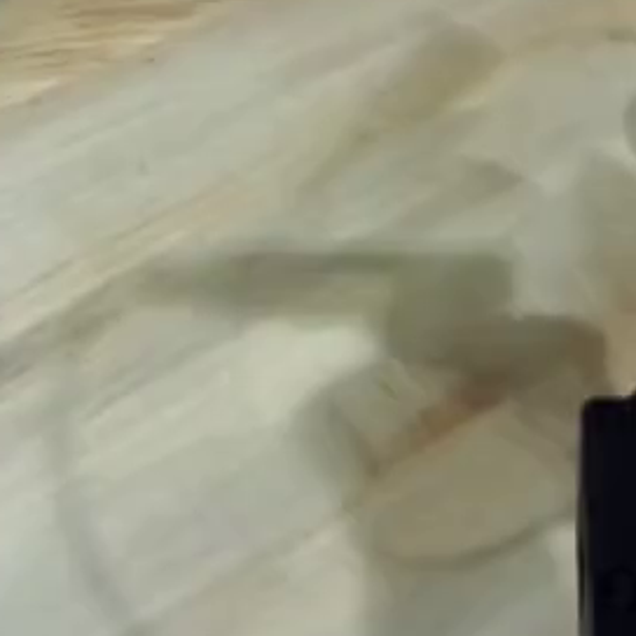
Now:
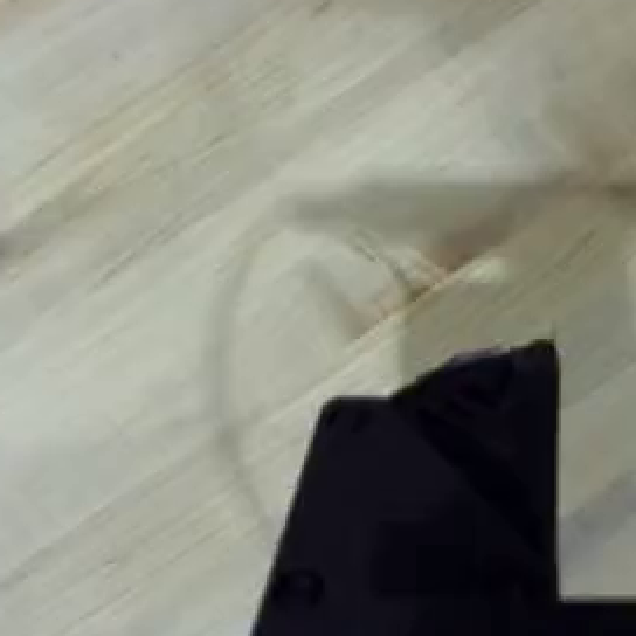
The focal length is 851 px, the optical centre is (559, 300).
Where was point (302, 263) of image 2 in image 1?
[323, 395]
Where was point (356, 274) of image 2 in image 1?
[377, 411]
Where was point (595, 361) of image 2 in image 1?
hidden
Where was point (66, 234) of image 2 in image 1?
[66, 354]
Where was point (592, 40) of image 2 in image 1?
[630, 191]
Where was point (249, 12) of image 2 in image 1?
[291, 135]
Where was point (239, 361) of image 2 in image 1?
[246, 501]
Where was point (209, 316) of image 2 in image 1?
[217, 451]
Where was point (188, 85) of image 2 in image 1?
[219, 204]
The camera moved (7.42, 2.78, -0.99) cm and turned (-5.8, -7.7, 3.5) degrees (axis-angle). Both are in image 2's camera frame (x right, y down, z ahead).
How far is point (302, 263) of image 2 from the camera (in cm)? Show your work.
Same point in image 1: (323, 395)
Lens distortion: small
Without the rotation = (323, 395) rotated by (5.8, 7.7, -3.5) degrees = (447, 317)
Parallax in x = 447 - 302 = 145 px
Pixels from centre = 447 - 559 = -112 px
Depth = (focal length * move right - pixels from centre * move ahead) / parallax = (851 * 7.42 - (-112) * (-0.99)) / 145 = (6314.42 - 110.88) / 145 = 6203.54 / 145 = 42.8 cm
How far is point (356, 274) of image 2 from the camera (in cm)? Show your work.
Same point in image 1: (377, 411)
Lens distortion: small
Without the rotation = (377, 411) rotated by (5.8, 7.7, -3.5) degrees = (499, 330)
Parallax in x = 499 - 356 = 143 px
Pixels from centre = 499 - 559 = -60 px
Depth = (focal length * move right - pixels from centre * move ahead) / parallax = (851 * 7.42 - (-60) * (-0.99)) / 143 = (6314.42 - 59.4) / 143 = 6255.02 / 143 = 43.7 cm
